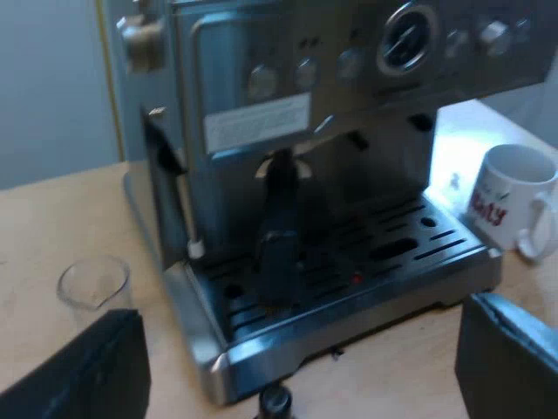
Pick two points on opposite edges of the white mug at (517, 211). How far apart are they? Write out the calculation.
Physical span ≈ 11.7 cm
Endpoints: (505, 249), (537, 151)
Span in pixels = √((537 - 505)² + (249 - 151)²) = 103 px
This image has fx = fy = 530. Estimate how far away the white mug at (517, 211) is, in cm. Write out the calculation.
Depth = focal length × physical span / span in pixels = 530 × 11.7 / 103 = 60.2 cm
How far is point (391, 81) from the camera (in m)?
0.357
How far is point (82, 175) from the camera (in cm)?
71.0
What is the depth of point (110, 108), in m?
1.018
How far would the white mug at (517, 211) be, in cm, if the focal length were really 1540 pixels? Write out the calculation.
Depth = focal length × physical span / span in pixels = 1540 × 11.7 / 103 = 174.9 cm
